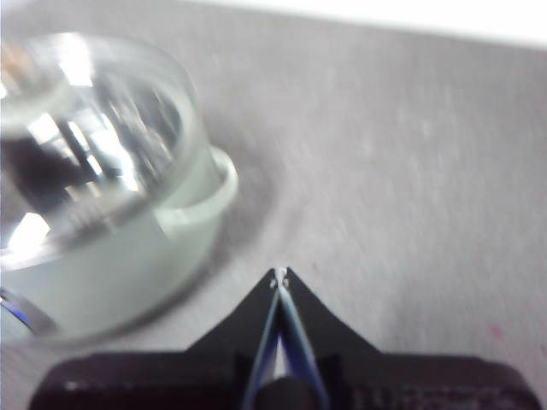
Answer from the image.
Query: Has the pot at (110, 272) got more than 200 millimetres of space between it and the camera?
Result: Yes
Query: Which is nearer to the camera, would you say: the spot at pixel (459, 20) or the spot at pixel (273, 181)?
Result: The spot at pixel (273, 181)
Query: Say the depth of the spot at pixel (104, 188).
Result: 409 millimetres
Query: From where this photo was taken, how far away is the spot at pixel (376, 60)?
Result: 590 millimetres
